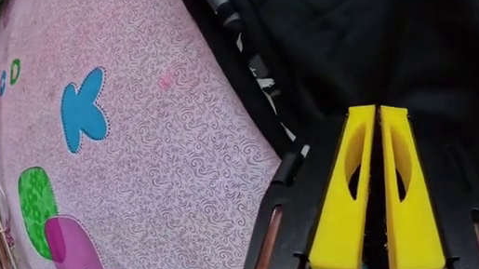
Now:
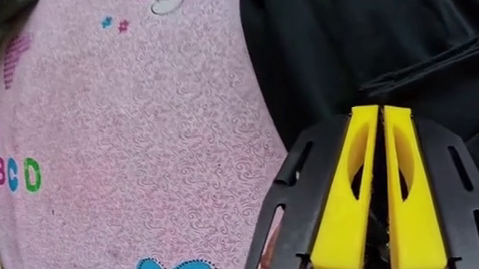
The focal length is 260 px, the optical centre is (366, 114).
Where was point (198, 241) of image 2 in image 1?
[98, 51]
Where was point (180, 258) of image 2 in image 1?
[86, 73]
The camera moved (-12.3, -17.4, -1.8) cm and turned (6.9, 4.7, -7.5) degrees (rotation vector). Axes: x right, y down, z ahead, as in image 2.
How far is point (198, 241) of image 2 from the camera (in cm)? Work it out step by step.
Same point in image 1: (98, 51)
Lens distortion: too large to triangulate
Estimated depth ≈ 16.6 cm
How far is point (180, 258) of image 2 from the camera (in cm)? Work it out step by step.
Same point in image 1: (86, 73)
Lens distortion: too large to triangulate
Estimated depth ≈ 16.0 cm
